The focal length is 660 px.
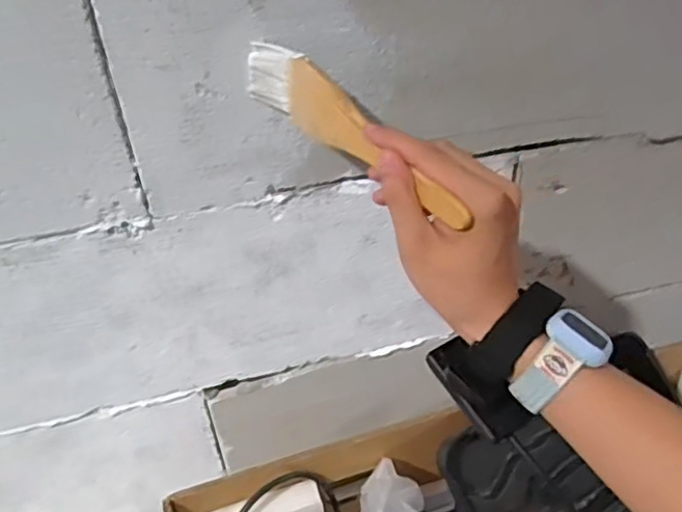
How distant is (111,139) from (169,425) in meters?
0.303

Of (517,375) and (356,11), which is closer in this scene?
(517,375)

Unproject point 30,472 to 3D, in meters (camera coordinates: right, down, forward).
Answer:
(-0.300, 0.209, 0.638)

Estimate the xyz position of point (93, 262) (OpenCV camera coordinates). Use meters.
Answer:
(-0.193, 0.005, 0.516)

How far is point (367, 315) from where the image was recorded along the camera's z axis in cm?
63.5

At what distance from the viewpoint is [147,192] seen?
497 mm

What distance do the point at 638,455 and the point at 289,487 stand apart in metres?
0.365

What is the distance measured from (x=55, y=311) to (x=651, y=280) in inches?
23.60

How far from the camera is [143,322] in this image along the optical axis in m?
0.564

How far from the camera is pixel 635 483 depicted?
13.87 inches

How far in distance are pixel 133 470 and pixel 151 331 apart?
0.187 meters

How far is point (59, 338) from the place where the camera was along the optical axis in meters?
0.548

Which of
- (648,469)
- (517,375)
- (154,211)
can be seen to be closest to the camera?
(648,469)

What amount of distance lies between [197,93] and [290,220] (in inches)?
5.13

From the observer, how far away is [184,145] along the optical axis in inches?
18.97

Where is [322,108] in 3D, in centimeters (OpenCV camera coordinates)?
(-1.2, -9.5, 42.7)

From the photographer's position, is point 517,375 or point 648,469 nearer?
point 648,469

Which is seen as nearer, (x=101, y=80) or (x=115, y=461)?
(x=101, y=80)

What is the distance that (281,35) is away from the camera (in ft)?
1.484

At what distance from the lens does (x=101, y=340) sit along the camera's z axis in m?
0.562

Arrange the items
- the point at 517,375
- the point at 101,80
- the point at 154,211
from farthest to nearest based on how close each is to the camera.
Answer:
the point at 154,211 > the point at 101,80 > the point at 517,375

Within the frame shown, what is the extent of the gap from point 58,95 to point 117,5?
0.236 ft

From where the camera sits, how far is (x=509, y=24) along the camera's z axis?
0.501 m
